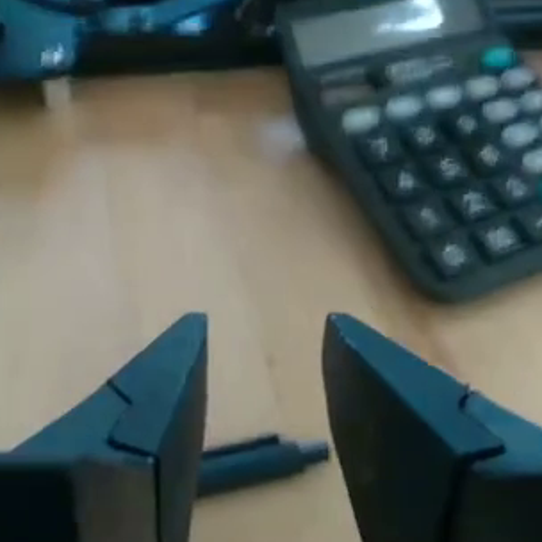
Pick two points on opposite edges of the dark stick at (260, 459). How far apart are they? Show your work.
Physical size ~ 1.3 cm
Edge pixels: (255, 439), (266, 482)
Size in pixels = sqrt((266 - 255)**2 + (482 - 439)**2) = 44 px
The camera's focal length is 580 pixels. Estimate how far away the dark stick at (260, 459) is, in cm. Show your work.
Distance = focal length * physical size / size in pixels = 580 * 1.3 / 44 = 17.1 cm
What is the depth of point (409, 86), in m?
0.250
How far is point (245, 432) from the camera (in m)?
0.183
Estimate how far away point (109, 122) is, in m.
0.267
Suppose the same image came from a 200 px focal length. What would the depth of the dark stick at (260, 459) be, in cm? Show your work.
Distance = focal length * physical size / size in pixels = 200 * 1.3 / 44 = 5.9 cm
